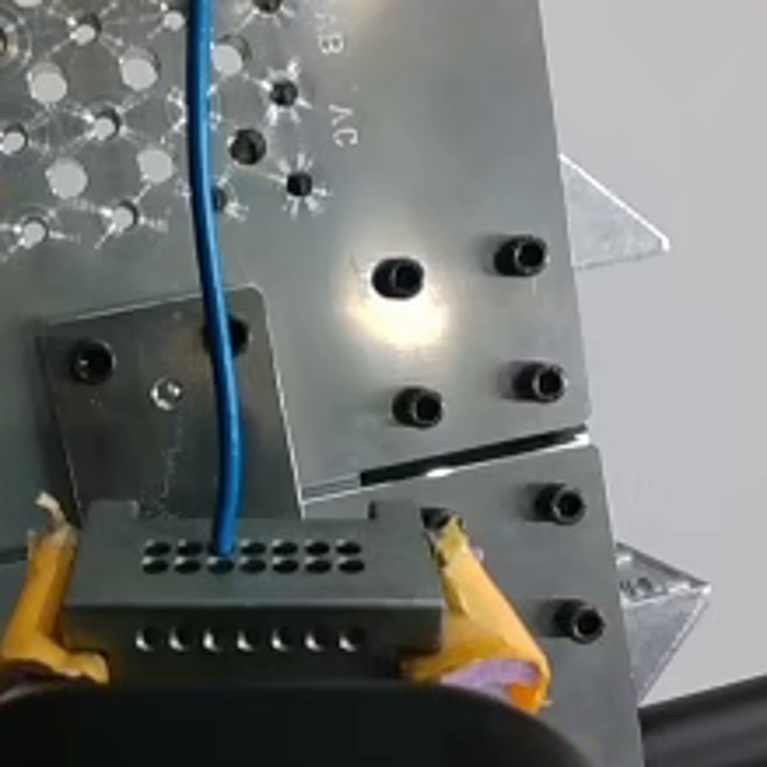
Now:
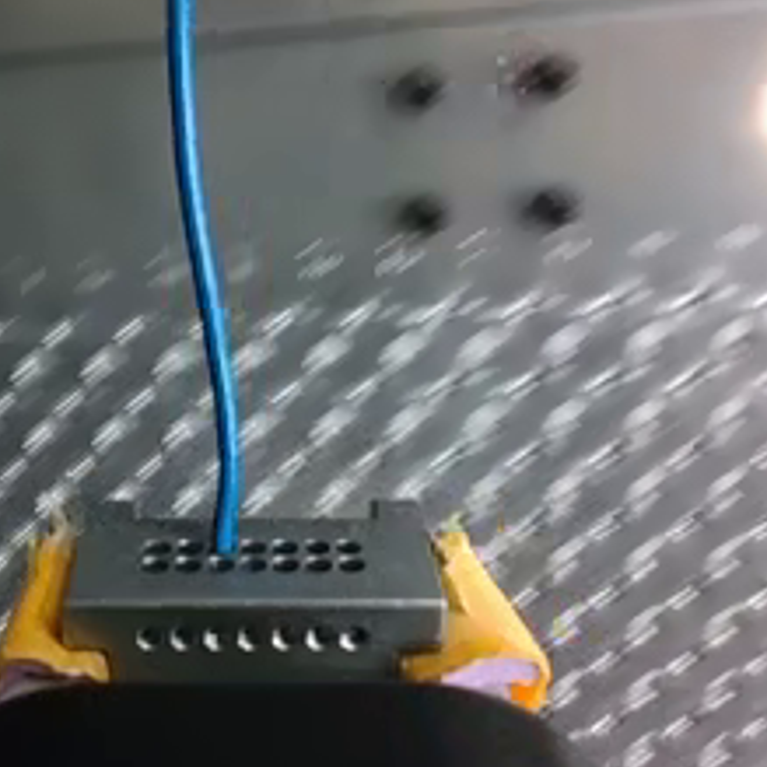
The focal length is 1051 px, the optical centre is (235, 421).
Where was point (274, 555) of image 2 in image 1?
on the gripper
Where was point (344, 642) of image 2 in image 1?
moved
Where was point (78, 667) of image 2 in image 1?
moved
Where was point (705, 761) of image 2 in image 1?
out of view
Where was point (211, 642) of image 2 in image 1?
moved
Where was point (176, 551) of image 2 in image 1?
on the gripper
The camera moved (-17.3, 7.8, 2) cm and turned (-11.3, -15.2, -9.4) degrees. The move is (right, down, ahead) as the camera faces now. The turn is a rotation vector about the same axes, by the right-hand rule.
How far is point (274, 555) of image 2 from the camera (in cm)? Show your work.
In image 1: it moves with the camera, so can't triangulate
Depth ≈ 12.3 cm
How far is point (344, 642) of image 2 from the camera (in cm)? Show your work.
In image 1: it moved, so can't triangulate
Depth ≈ 11.6 cm
